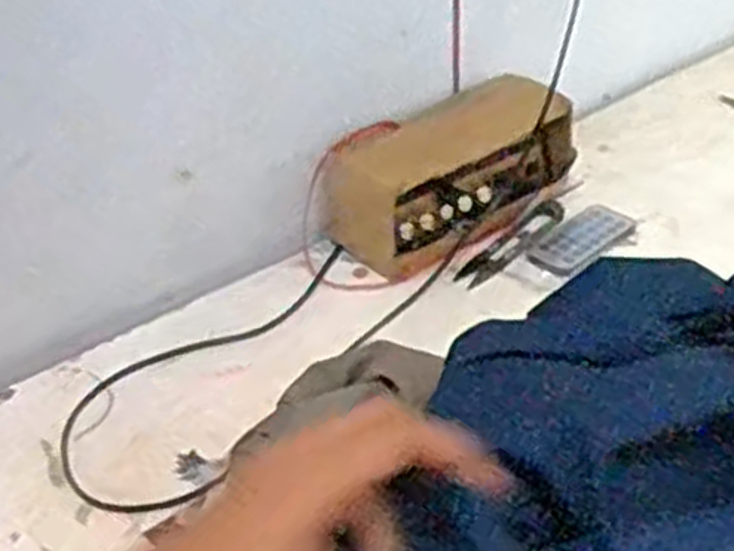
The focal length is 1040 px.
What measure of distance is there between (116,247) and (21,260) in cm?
6.1

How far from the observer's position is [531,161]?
75.4cm

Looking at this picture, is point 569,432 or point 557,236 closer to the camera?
point 569,432

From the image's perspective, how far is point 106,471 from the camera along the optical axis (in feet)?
1.970

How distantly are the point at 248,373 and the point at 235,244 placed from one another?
10.7cm

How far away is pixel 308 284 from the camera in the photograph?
2.364 feet

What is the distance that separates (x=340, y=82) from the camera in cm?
70.3

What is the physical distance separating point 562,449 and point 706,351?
0.094 m

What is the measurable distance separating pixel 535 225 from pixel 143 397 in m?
0.304

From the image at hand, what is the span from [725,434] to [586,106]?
0.520 meters

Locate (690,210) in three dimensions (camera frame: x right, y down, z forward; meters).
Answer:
(0.241, -0.049, 0.773)

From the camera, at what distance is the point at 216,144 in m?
0.688

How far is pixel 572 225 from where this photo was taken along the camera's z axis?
75.9 cm

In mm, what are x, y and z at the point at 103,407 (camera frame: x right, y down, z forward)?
(-161, 81, 640)

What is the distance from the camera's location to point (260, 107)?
69.1 cm

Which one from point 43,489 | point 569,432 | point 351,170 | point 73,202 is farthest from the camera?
point 351,170

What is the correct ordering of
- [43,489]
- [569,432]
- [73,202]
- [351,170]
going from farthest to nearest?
[351,170] → [73,202] → [43,489] → [569,432]

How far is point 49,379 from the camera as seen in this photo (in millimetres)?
661

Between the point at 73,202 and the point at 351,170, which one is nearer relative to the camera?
the point at 73,202

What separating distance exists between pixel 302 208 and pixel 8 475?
0.265 m

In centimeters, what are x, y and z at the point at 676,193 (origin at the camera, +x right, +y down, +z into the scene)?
(23.6, -6.2, 78.9)

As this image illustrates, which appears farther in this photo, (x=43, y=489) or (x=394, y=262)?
(x=394, y=262)

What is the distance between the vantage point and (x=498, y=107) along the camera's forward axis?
0.744 meters
